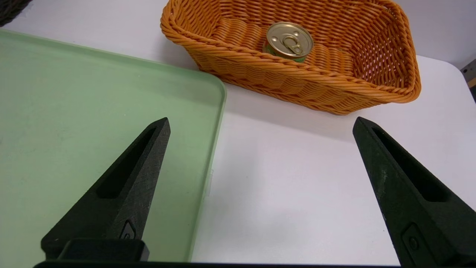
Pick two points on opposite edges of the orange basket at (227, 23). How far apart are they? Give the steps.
Real size ≈ 26.5 cm
Edge pixels: (192, 57), (415, 57)
Apparent size = 415 − 192 = 223 px
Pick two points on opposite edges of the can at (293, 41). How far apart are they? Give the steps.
Real size ≈ 6.6 cm
Edge pixels: (266, 34), (312, 47)
Apparent size = √((312 − 266)² + (47 − 34)²) = 48 px
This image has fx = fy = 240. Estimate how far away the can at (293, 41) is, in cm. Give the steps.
Distance from the camera = focal length × real size / apparent size = 240 × 6.6 / 48 = 33.0 cm
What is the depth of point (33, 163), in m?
0.247
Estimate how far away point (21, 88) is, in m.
0.286
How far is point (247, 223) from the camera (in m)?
0.250
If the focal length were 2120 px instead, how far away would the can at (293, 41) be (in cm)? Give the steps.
Distance from the camera = focal length × real size / apparent size = 2120 × 6.6 / 48 = 291.5 cm
